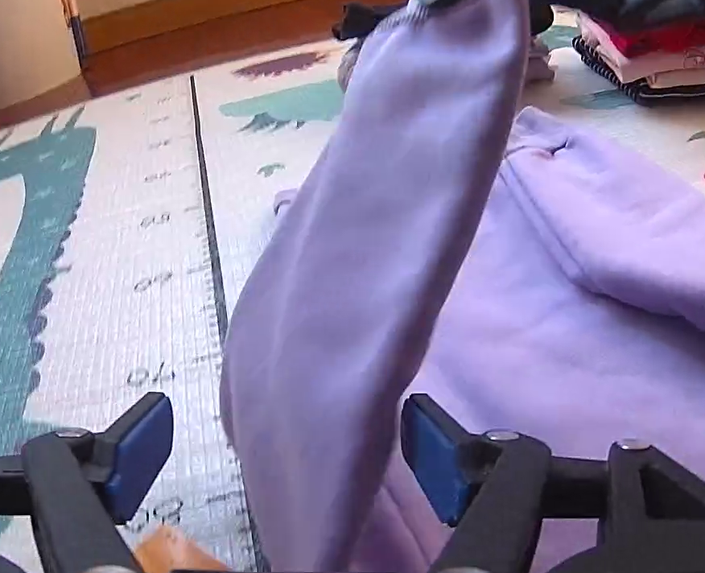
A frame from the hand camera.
<question>Where along the depth axis is the play mat at 92,246, counting from the camera? Give it in inches.</question>
<answer>17.7 in.</answer>
<question>Where along the depth axis is the lilac sweatshirt at 647,327, counting from the camera? Give it in inches.</question>
<answer>11.4 in.</answer>
<question>Where along the depth axis is the point at 128,3, counting from the camera? Give it in inches.</question>
<answer>53.6 in.</answer>
<question>Where along the depth axis is the point at 280,161, counting from the camera? Give it in inches.</question>
<answer>20.9 in.</answer>
